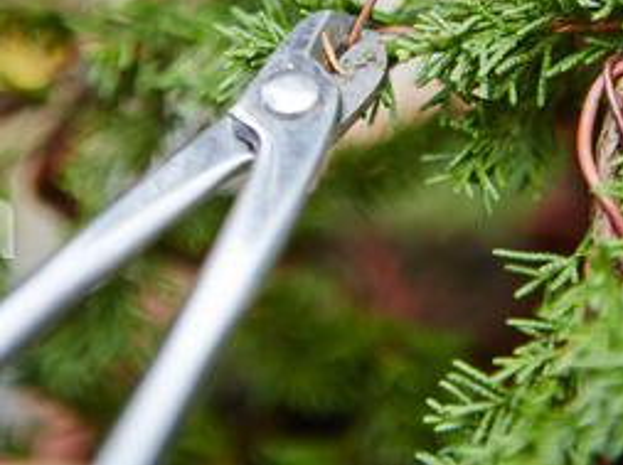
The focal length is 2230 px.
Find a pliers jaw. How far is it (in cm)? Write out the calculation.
Position in the image: (313, 79)
Endpoints: (237, 124), (380, 40)
Apparent size = sqrt((380 - 237)**2 + (124 - 40)**2) = 166 px
Actual size ~ 2.6 cm
Depth = focal length * actual size / apparent size = 2230 * 2.6 / 166 = 34.9 cm
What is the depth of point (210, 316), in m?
0.308
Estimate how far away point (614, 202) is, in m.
0.319
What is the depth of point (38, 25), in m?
0.450
